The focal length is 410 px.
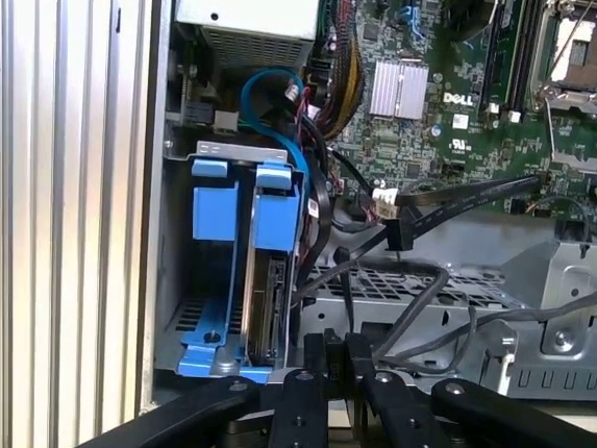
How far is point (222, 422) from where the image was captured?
10.1 centimetres

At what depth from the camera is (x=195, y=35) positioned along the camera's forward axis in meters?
0.20

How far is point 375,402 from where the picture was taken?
101 millimetres

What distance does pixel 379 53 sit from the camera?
0.33 m

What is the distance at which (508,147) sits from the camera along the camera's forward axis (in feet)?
1.16

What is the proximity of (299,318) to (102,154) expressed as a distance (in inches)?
8.34

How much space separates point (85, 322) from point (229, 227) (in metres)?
0.23

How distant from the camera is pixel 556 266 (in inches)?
11.44

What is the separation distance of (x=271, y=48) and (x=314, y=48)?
12.4cm

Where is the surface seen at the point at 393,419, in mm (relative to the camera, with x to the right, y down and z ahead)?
(21, 43, 90)

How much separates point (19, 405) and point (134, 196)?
0.22m

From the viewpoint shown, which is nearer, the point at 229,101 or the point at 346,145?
the point at 229,101

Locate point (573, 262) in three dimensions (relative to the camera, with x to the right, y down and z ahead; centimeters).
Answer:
(19.7, 2.7, 29.0)

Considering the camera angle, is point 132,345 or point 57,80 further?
point 132,345

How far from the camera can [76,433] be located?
1.242 ft

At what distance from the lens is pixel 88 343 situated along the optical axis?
1.197ft

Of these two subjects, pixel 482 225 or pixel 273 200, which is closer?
pixel 273 200

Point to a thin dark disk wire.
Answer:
(345, 297)
